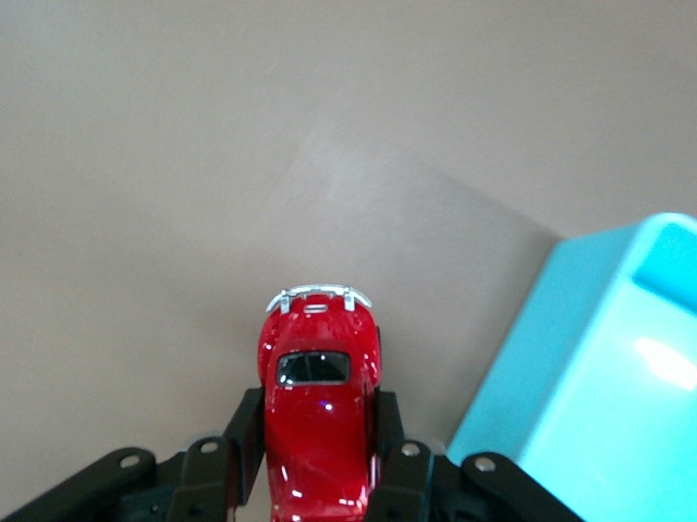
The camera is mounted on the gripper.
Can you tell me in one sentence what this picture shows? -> A black robotic gripper has a shiny red toy car between its jaws, with a bright blue container to the right on a plain greyish surface.
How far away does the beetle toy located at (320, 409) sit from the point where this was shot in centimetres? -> Roughly 13 cm.
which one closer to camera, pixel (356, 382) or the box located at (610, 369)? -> Pixel (356, 382), by the look of it.
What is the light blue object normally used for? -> Holding or storing things.
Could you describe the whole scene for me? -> A glossy red toy car with a silver bumper sits between the two black jaws of a gripper at the bottom of the view. To the right is a light blue open container with a bright reflection on it. The rest of the view is a plain, greyish-beige surface with soft shadows.
